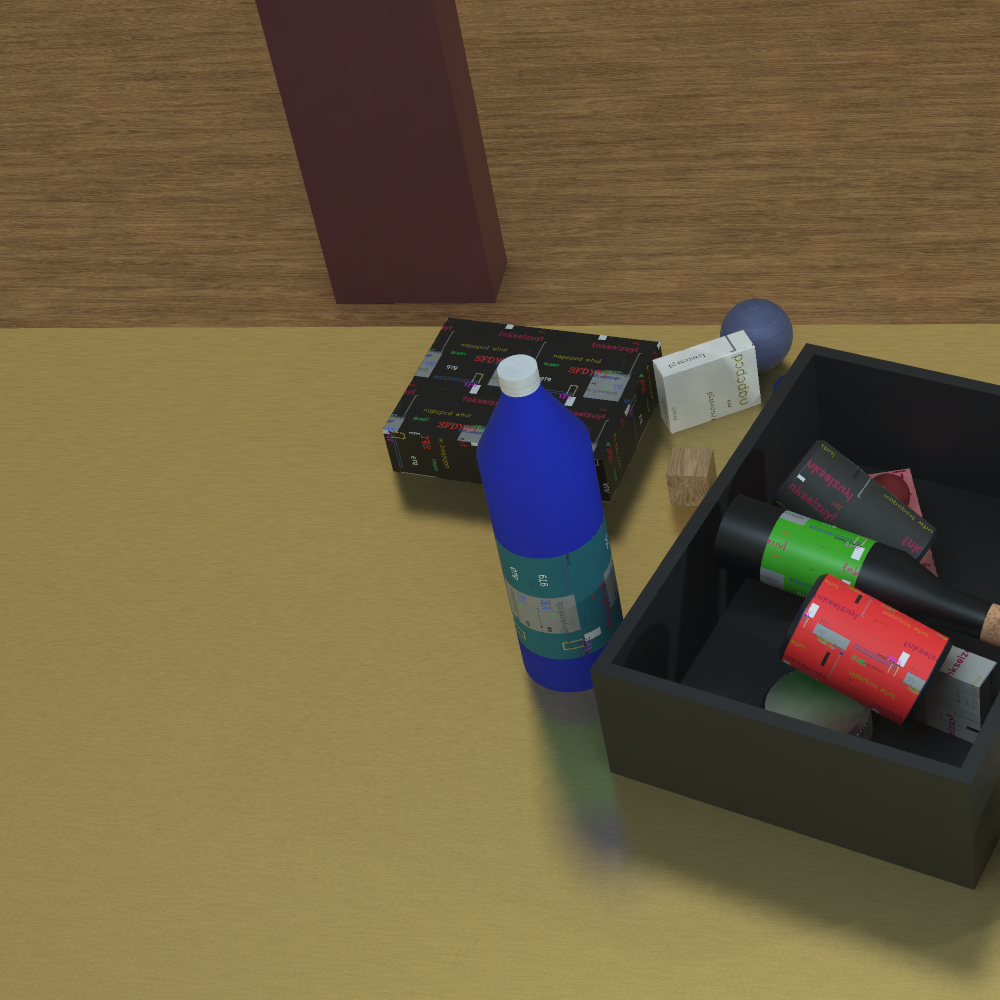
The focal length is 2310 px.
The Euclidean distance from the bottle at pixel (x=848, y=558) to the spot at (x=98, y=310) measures 2.29 metres.
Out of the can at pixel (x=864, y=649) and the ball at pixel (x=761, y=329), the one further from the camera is the ball.
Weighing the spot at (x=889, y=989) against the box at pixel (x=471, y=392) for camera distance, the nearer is the spot at (x=889, y=989).
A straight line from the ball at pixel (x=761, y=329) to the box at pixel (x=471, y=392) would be 0.27 metres long.
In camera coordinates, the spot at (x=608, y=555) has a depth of 1.82 metres.
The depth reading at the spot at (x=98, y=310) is 3.83 metres.
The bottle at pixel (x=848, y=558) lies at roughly 1.77 metres from the camera.
